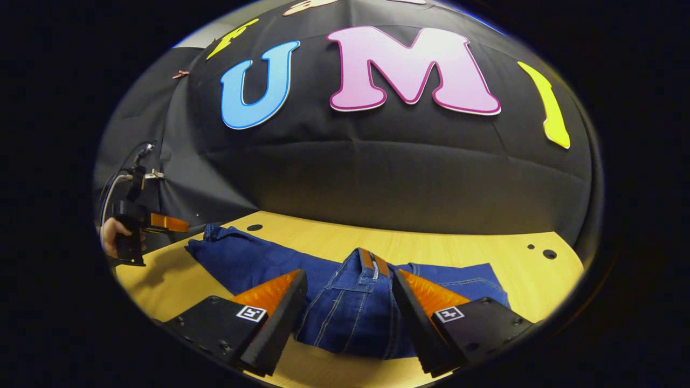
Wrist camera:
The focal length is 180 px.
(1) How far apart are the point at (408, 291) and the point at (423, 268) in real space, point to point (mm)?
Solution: I get 178 mm.
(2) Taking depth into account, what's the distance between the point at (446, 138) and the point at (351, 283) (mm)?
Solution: Around 342 mm.
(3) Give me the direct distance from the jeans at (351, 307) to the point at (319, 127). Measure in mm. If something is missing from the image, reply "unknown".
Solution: Somewhere around 398 mm.
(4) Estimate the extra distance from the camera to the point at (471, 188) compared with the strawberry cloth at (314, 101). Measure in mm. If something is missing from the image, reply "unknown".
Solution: unknown
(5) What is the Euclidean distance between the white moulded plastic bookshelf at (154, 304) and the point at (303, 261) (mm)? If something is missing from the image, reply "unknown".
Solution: unknown
